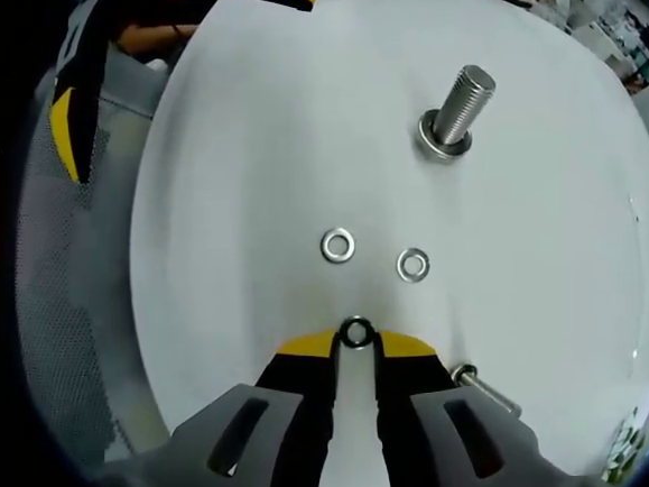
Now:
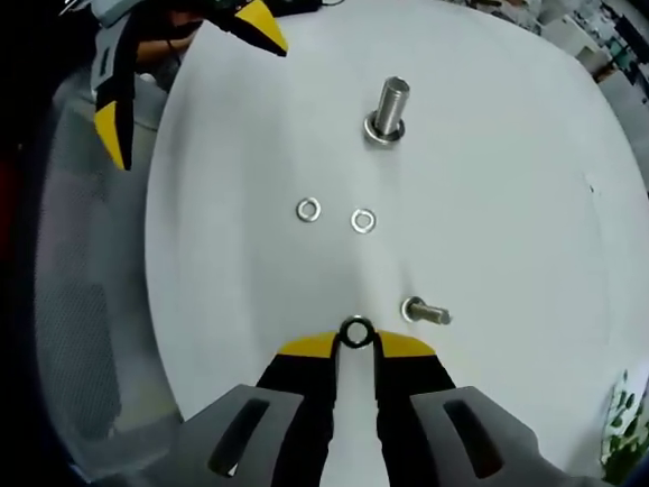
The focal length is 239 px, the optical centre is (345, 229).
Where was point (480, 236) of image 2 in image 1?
[541, 281]
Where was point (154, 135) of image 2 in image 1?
[149, 125]
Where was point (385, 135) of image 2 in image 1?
[444, 144]
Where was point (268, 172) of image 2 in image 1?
[283, 183]
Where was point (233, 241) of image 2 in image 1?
[233, 277]
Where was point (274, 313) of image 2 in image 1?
hidden
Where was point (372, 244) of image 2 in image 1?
[422, 294]
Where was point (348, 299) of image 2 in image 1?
hidden
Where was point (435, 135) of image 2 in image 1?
[499, 149]
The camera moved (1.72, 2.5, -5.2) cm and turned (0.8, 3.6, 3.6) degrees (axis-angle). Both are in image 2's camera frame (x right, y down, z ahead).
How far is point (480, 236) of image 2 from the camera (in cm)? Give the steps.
In image 1: (541, 281)
Lens distortion: too large to triangulate
Estimated depth: about 18.7 cm
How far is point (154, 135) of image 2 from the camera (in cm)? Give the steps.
In image 1: (149, 125)
Lens distortion: too large to triangulate
Estimated depth: about 21.2 cm
